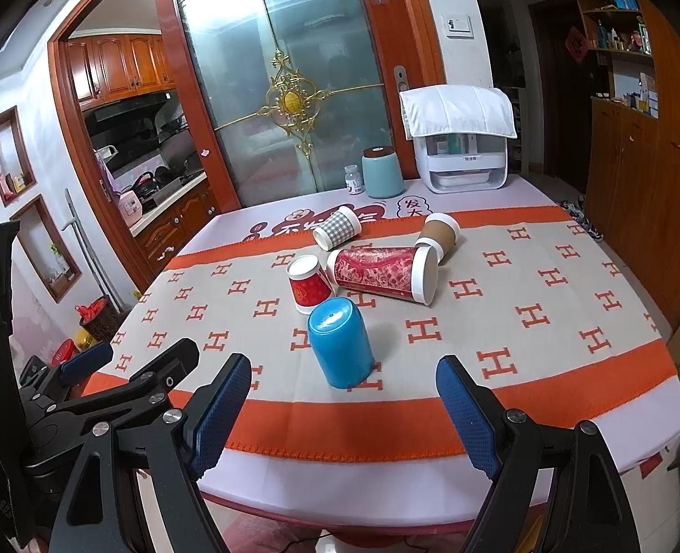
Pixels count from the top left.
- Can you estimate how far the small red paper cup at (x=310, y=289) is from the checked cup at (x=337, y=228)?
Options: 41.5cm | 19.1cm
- 19.1cm
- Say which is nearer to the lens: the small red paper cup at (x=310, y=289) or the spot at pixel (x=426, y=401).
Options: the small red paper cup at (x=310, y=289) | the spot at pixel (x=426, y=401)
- the spot at pixel (x=426, y=401)
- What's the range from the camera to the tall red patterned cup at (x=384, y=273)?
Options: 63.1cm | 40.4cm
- 40.4cm
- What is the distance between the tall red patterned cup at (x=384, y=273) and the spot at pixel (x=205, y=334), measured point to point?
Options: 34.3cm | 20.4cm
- 34.3cm
